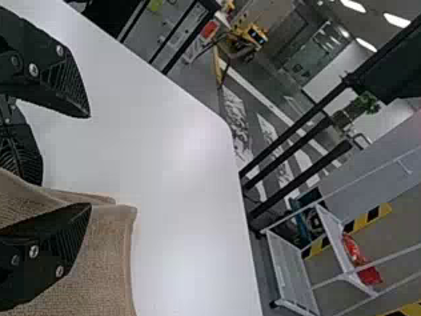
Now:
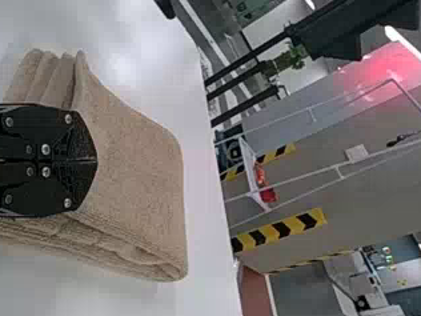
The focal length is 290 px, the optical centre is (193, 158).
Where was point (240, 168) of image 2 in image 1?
[325, 241]
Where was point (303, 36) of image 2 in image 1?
[366, 82]
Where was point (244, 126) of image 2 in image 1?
[321, 190]
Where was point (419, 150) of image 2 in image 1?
out of view
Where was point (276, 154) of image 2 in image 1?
[368, 218]
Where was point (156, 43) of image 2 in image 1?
[161, 139]
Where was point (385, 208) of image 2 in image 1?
out of view
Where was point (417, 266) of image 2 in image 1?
out of view
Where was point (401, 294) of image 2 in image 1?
out of view
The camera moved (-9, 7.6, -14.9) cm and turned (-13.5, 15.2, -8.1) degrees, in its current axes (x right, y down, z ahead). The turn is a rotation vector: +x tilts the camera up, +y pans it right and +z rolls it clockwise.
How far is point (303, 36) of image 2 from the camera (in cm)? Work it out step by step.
Match in image 1: (366, 82)
Lens distortion: small
Without the rotation = (366, 82) rotated by (13.5, -15.2, 8.1) degrees = (296, 37)
Shift in x = 296 - 303 = -7 px, too small to triangulate
Depth ≈ 187.5 cm
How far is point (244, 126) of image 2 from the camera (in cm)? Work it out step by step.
Match in image 1: (321, 190)
Lens distortion: small
Without the rotation = (321, 190) rotated by (13.5, -15.2, 8.1) degrees = (236, 133)
Shift in x = 236 - 244 = -8 px, too small to triangulate
Depth ≈ 276.3 cm
